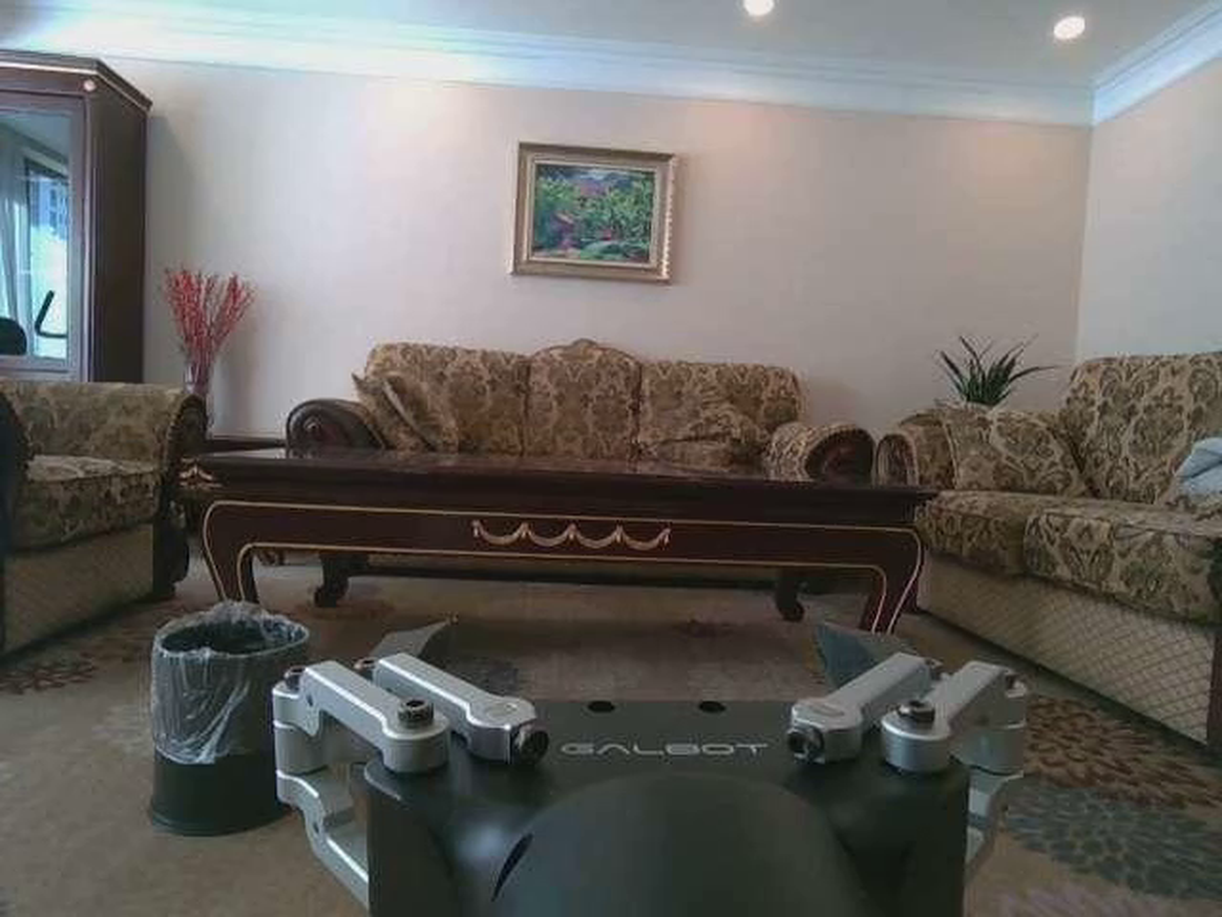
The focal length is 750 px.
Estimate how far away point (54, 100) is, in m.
3.191
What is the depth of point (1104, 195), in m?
3.752
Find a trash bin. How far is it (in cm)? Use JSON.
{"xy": [222, 658], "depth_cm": 105.9}
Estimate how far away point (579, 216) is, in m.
3.728
